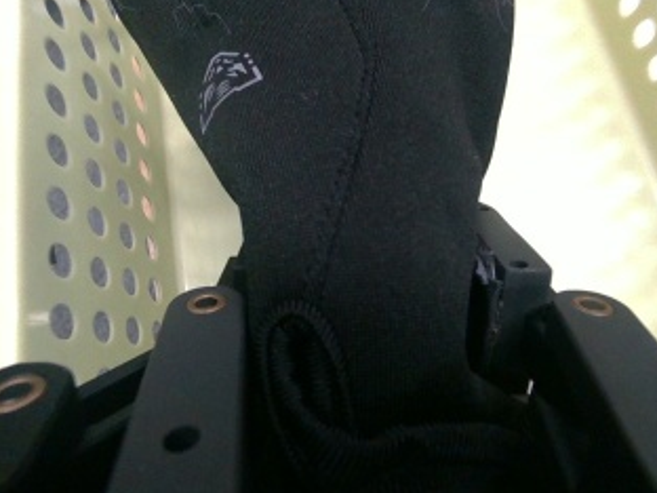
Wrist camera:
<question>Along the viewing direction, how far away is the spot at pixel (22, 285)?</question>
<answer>0.102 metres</answer>
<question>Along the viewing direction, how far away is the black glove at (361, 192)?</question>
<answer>0.074 metres</answer>
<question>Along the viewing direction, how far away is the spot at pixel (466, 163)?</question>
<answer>0.079 metres</answer>
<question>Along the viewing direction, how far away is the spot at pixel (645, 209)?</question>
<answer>0.168 metres</answer>
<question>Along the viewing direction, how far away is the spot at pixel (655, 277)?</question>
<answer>0.161 metres</answer>
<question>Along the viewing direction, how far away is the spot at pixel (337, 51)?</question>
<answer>0.078 metres</answer>
